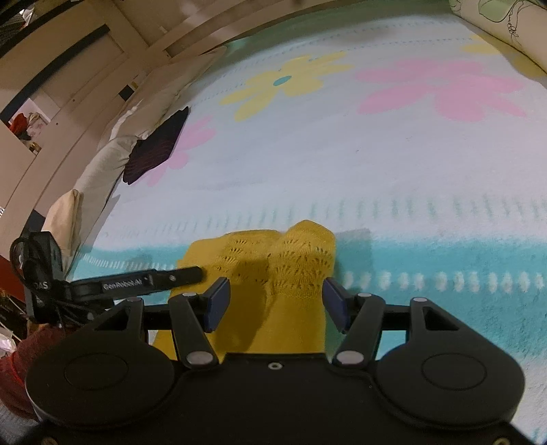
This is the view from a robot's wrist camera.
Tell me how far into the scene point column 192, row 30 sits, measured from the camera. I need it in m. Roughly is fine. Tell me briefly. Seen from the camera, point column 192, row 30 lies at a depth of 0.87 meters.
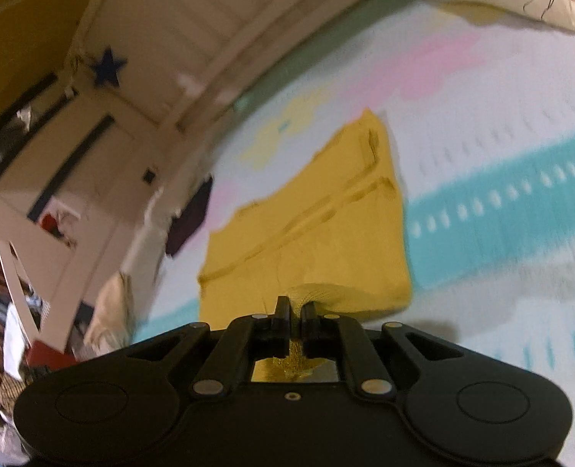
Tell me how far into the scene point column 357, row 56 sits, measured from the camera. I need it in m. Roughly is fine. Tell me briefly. Seen from the camera, point column 357, row 56 lies at a depth of 0.62 meters.
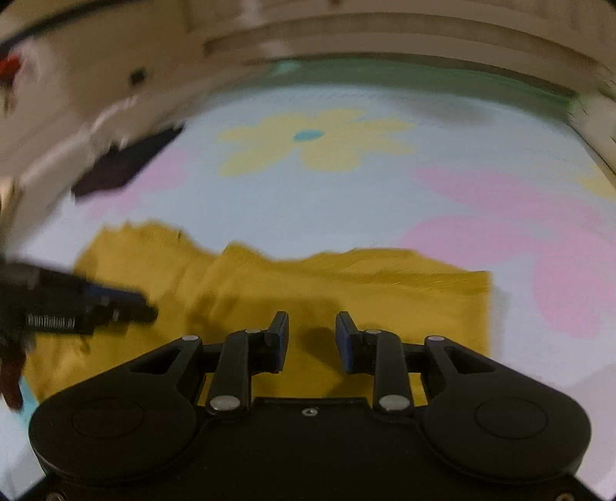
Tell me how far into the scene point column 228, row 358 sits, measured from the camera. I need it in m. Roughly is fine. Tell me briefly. Seen from the camera, point column 228, row 358 lies at a depth of 0.08 meters.
